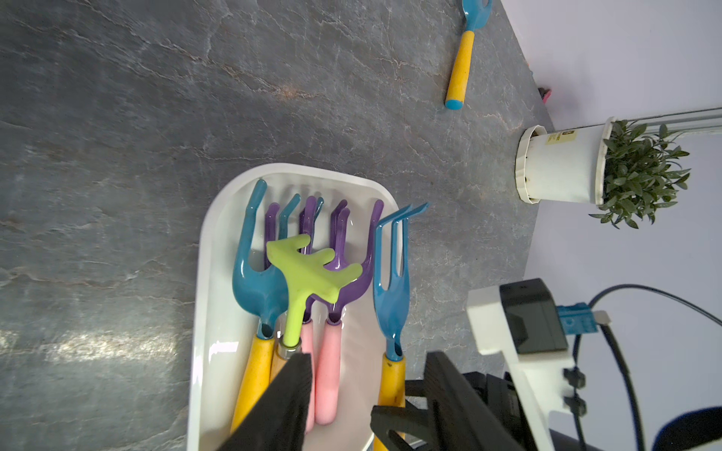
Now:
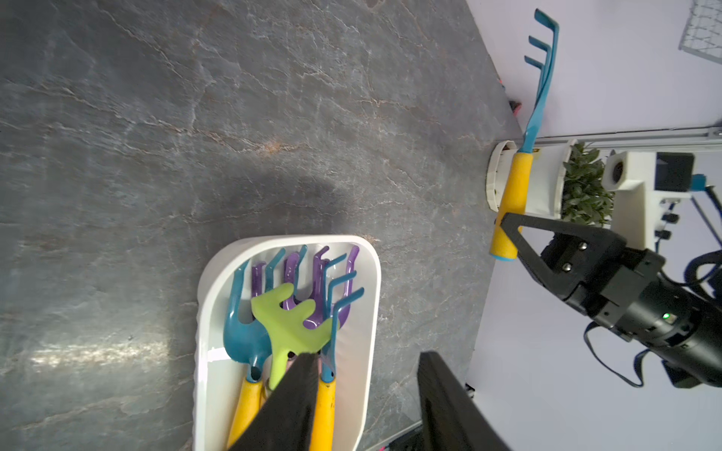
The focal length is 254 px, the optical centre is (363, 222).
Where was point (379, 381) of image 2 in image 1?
hidden
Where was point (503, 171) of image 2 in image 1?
[533, 156]
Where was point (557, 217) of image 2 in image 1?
[599, 202]
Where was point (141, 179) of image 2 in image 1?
[153, 103]
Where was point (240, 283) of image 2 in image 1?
[251, 226]
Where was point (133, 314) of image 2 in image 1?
[138, 246]
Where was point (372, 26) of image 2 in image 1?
out of view
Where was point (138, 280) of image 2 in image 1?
[145, 210]
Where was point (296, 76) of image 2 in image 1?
[314, 22]
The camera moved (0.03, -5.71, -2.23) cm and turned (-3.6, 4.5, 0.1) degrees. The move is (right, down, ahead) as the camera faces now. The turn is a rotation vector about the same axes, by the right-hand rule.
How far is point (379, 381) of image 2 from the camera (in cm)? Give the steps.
Same point in image 1: hidden, so can't triangulate
Depth ≈ 40.5 cm
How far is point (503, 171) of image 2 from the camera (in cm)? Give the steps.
Same point in image 1: (533, 156)
Lens distortion: small
Corrected for the turn = (533, 156) rotated by (3.6, -4.5, -0.1) degrees = (508, 142)
Shift in y = 142 − 171 = -29 px
Pixels from centre = 142 − 222 = -80 px
Depth = (focal length × move down − pixels from centre × move ahead) / shift = (254 × (-5.71) − (-80) × (-2.23)) / (-29) = (-1450.34 − 178.4) / (-29) = -1628.74 / (-29) = 56.2 cm
